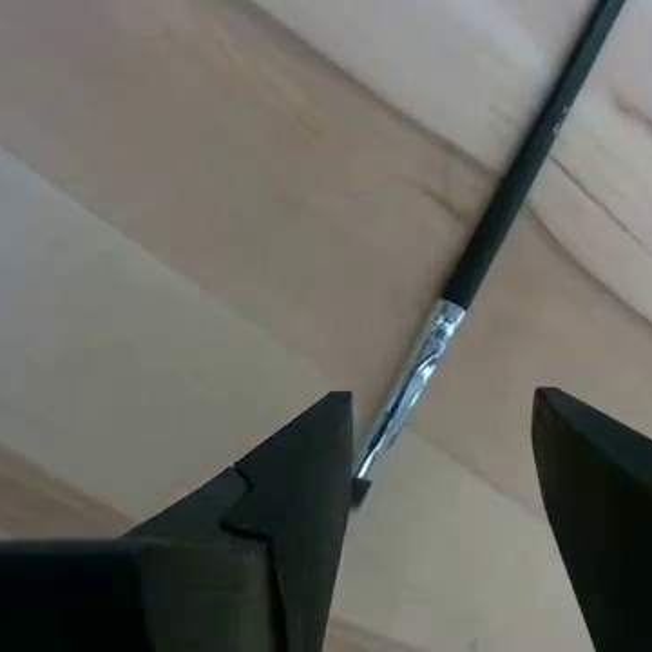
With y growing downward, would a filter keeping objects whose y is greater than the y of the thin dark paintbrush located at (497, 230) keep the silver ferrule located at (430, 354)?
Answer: yes
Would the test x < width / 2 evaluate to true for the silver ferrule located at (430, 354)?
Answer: no
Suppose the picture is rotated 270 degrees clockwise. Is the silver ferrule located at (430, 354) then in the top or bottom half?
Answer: top
